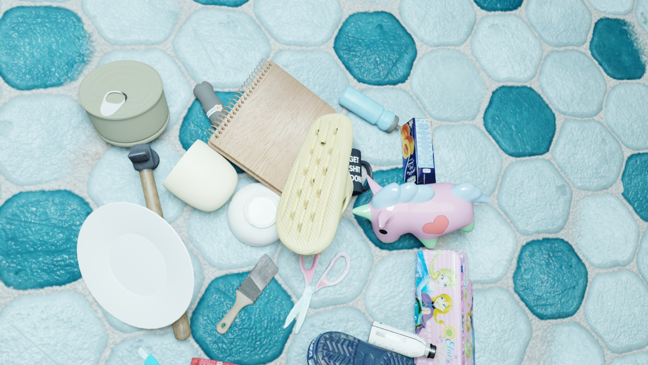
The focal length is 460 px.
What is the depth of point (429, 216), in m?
0.758
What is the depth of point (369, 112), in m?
0.880
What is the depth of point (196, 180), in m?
0.739
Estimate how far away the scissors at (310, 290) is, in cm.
82.7
